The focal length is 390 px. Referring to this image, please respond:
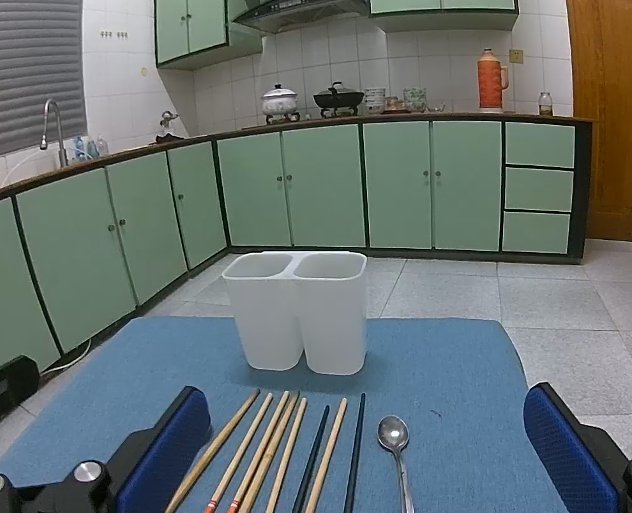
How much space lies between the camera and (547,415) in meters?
0.083

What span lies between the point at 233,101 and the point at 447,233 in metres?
1.851

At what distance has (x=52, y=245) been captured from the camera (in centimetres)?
132.5

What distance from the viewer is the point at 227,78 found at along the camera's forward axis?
2.709 m

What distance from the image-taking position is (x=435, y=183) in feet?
6.308

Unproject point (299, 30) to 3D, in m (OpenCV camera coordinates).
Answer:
(-0.160, -1.563, 2.401)

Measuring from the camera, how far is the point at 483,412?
0.330m

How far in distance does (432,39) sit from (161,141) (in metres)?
1.751

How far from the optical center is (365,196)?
2.097m

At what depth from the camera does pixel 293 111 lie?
2.343 meters

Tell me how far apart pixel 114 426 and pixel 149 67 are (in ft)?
8.764

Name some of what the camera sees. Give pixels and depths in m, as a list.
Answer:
- metal spoon (401, 479): 0.272 m
- white two-compartment holder (302, 313): 0.405 m

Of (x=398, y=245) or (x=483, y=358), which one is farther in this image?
(x=398, y=245)

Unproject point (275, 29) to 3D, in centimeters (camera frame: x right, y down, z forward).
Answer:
(-32.4, -157.2, 239.3)

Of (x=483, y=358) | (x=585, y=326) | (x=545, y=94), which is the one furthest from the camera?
(x=545, y=94)

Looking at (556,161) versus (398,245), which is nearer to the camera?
(556,161)

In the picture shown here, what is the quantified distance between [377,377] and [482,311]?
1.231m

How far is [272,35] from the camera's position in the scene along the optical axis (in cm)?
247.3
